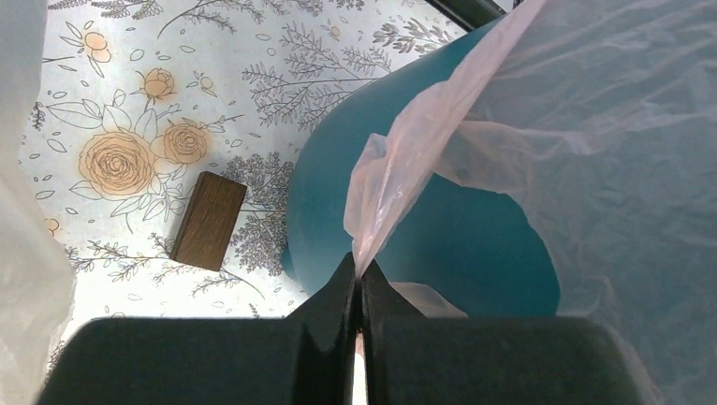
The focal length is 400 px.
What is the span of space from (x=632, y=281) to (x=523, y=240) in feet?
0.12

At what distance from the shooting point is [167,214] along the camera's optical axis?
0.845 ft

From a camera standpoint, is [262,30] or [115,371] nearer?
[115,371]

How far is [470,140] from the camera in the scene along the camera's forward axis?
15.9cm

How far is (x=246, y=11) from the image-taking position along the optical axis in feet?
0.94

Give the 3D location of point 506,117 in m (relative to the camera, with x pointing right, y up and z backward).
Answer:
(0.058, 0.033, -0.155)

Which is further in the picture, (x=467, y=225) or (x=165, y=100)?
(x=165, y=100)

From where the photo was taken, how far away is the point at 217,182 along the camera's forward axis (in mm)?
262

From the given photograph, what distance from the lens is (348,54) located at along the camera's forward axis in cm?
33.7

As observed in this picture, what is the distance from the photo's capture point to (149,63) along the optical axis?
0.828 ft

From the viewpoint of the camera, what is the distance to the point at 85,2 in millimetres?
234

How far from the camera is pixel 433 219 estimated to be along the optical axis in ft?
0.55

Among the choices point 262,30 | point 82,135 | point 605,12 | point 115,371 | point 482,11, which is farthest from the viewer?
point 482,11

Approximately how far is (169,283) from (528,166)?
8.84 inches

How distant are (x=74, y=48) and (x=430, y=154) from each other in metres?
0.22

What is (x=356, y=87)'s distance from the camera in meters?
0.34

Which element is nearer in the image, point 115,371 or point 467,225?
point 115,371

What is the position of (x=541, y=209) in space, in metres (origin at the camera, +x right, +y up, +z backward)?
(0.066, -0.002, -0.142)

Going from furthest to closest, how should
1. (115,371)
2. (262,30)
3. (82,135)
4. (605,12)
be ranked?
(262,30), (82,135), (605,12), (115,371)

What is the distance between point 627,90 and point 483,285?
0.09 m

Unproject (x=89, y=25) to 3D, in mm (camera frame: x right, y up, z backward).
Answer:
(-156, 103, -235)

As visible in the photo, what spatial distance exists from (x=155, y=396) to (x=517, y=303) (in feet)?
0.45

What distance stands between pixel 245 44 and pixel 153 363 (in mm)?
290
